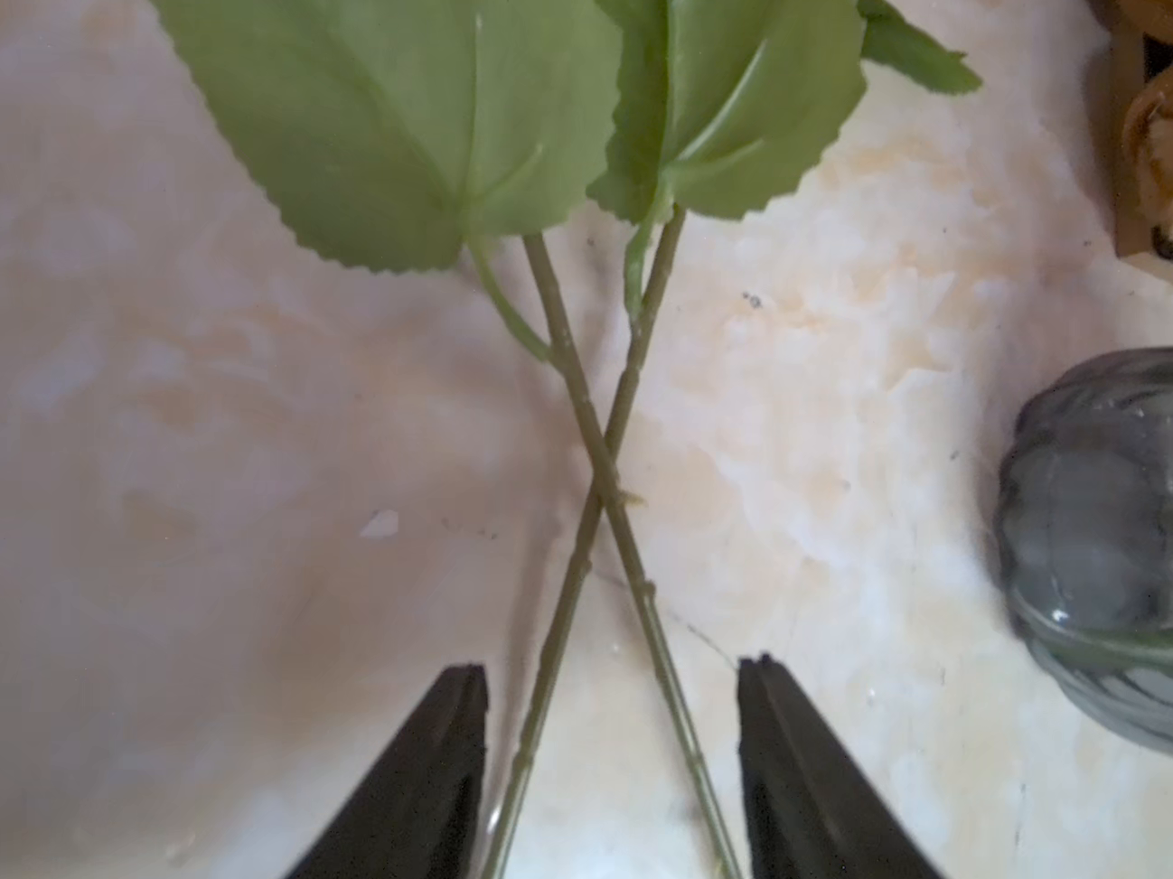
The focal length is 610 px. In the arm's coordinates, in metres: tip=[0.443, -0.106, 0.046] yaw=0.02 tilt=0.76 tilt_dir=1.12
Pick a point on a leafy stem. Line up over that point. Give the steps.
Leafy stem: at (644, 612)
Going straight down, the gripper lands at: (547, 644)
Offset right in the picture ≈ 0.020 m
Offset up in the picture ≈ 0.006 m
Picture right, in the arm's axes = (cos(yaw), sin(yaw)) = (cos(0.02), sin(0.02)) = (1.000, 0.020)
Picture up, in the arm's axes = (-sin(yaw), cos(yaw)) = (-0.020, 1.000)
Move = offset right * picture right + offset up * picture up = 0.020 * (1.000, 0.020) + 0.006 * (-0.020, 1.000) = (0.020, 0.006) m
New position = tip + move = (0.443, -0.106) + (0.020, 0.006) = (0.463, -0.100) m
Length of the move = sqrt(0.020^2 + 0.006^2) = 0.021 m
Lined up before moving (within 0.02 m)? 0.021 >= 0.02, so no
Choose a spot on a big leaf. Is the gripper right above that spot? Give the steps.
Big leaf: at (392, 32)
Going straight down, the gripper lands at: (547, 644)
Offset right in the picture ≈ -0.039 m
Offset up in the picture ≈ 0.097 m
Picture right, in the arm's axes = (cos(yaw), sin(yaw)) = (cos(0.02), sin(0.02)) = (1.000, 0.020)
Picture up, in the arm's axes = (-sin(yaw), cos(yaw)) = (-0.020, 1.000)
Move = offset right * picture right + offset up * picture up = -0.039 * (1.000, 0.020) + 0.097 * (-0.020, 1.000) = (-0.041, 0.096) m
New position = tip + move = (0.443, -0.106) + (-0.041, 0.096) = (0.402, -0.010) m
Length of the move = sqrt((-0.041)^2 + 0.096^2) = 0.104 m
Lined up (within 0.02 m)? 0.104 >= 0.02, so no
